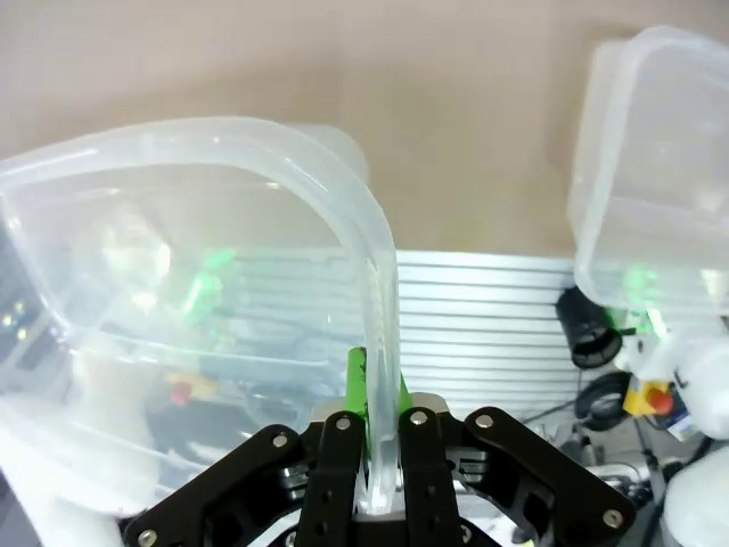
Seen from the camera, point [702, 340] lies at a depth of 0.418 m.
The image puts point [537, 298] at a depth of 0.583 m.
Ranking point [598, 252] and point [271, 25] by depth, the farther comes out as point [598, 252].
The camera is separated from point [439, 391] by 0.730 m.
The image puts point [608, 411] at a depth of 0.701 m.
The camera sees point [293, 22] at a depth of 0.271 m.
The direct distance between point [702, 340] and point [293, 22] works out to 0.596 m.
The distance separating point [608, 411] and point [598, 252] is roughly 0.511 m.
